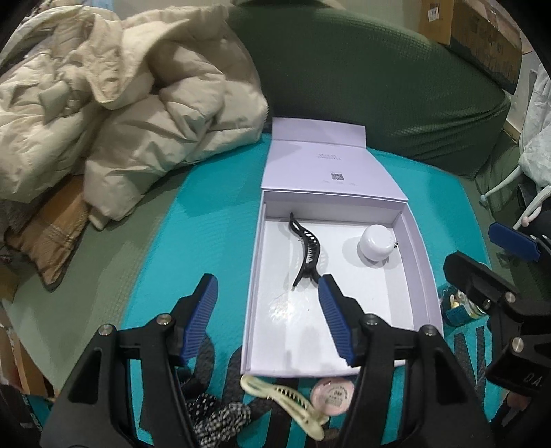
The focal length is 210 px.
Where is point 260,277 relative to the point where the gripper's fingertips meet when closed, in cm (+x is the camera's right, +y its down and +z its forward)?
(-1.0, 3.7, 13.3)

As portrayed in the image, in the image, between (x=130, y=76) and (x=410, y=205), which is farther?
(x=410, y=205)

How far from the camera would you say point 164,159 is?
0.33 metres

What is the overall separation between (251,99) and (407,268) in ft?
1.37

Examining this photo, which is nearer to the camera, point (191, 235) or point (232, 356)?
point (232, 356)

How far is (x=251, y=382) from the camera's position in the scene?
0.17 m

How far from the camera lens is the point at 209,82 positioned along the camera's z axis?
326 mm

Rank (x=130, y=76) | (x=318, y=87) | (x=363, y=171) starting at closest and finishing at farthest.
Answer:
(x=130, y=76) < (x=363, y=171) < (x=318, y=87)

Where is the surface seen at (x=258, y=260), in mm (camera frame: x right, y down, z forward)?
(-12, 47, 249)

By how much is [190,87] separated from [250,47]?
16.3cm

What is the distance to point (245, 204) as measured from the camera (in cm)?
34.2

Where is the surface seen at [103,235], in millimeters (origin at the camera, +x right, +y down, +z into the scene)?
(-313, 26, 312)

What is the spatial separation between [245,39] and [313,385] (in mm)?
596

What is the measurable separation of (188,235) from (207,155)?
177 mm

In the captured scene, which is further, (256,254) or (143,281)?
(143,281)

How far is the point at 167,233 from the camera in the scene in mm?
308

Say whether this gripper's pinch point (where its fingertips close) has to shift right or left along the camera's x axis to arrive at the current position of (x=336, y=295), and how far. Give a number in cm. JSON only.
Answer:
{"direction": "right", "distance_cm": 3.3}

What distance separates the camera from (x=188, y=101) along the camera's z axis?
315mm

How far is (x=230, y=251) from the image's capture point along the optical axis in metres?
0.29

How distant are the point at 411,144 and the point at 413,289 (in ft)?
1.31

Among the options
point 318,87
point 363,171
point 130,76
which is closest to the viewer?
point 130,76

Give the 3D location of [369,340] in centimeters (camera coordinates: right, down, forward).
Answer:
(3.9, 4.6, 6.5)

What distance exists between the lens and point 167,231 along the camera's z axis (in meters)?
0.31

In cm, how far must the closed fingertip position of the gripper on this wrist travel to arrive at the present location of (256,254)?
10.4

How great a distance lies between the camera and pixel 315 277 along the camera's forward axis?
10.03 inches

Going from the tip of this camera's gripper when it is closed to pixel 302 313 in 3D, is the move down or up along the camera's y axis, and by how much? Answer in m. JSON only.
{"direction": "down", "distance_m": 0.075}

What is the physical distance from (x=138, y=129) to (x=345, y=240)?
0.39 meters
